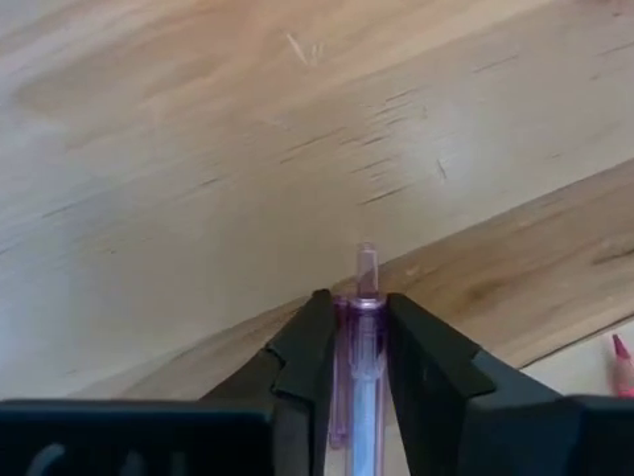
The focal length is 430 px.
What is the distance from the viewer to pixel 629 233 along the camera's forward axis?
10.3 centimetres

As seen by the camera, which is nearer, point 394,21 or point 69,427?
point 69,427

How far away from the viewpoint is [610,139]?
0.097 m

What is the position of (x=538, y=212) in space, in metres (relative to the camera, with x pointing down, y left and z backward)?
(-0.006, -0.053, -0.100)

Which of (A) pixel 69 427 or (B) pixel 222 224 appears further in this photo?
(B) pixel 222 224

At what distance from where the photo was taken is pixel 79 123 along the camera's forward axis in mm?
89

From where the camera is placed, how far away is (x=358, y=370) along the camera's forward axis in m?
0.102

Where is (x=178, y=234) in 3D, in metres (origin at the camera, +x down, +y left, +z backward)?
(-0.001, 0.031, -0.096)

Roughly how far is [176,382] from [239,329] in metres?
0.021

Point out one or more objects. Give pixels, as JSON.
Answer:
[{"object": "clear purple pen", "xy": [358, 347]}]

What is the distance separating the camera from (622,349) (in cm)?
11.0

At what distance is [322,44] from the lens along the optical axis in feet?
0.291

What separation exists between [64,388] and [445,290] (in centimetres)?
9.5

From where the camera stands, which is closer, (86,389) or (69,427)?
(69,427)

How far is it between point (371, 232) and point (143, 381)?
0.066 meters

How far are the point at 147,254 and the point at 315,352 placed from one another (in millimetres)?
47

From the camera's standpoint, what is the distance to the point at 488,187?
0.322 feet

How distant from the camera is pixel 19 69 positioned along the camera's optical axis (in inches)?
3.40
